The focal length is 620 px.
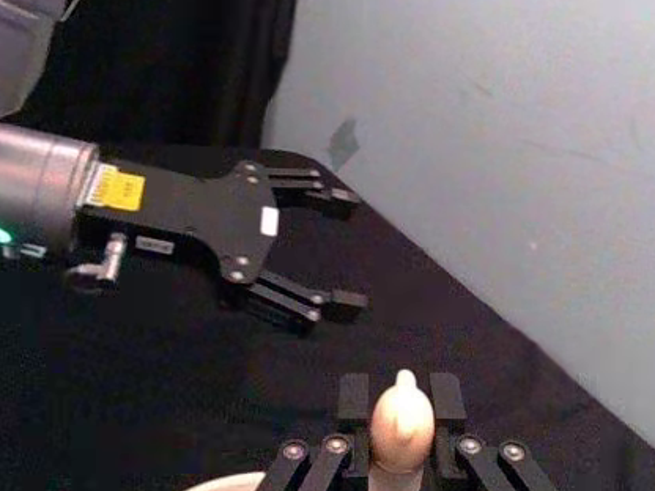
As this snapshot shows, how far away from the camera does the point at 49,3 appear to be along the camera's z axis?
0.724ft

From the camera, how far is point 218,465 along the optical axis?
0.356m

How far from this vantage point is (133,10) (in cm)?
86.6

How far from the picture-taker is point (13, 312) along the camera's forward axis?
1.419 feet

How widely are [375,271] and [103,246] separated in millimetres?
322

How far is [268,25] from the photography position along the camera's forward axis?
891 millimetres

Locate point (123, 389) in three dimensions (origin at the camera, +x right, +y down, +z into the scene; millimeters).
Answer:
(-123, 87, 391)

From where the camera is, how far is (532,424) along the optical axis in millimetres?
439

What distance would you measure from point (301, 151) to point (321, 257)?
330 millimetres

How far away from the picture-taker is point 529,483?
0.416 feet

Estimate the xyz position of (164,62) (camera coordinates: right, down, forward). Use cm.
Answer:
(-24.1, -27.3, 91.8)

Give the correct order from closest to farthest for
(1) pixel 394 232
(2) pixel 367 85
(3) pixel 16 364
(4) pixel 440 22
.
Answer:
(3) pixel 16 364 → (4) pixel 440 22 → (1) pixel 394 232 → (2) pixel 367 85

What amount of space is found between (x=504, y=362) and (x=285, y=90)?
0.580 metres

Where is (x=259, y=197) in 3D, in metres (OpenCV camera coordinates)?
(-0.037, -0.027, 0.346)

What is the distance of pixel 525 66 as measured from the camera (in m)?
0.531

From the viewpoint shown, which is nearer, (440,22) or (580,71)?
(580,71)

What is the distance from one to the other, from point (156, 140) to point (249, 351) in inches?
24.01

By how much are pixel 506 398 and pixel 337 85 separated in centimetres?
48.7

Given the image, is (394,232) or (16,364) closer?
(16,364)

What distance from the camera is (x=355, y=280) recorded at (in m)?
0.576

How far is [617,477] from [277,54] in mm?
718

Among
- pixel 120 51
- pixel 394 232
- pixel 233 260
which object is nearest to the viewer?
pixel 233 260
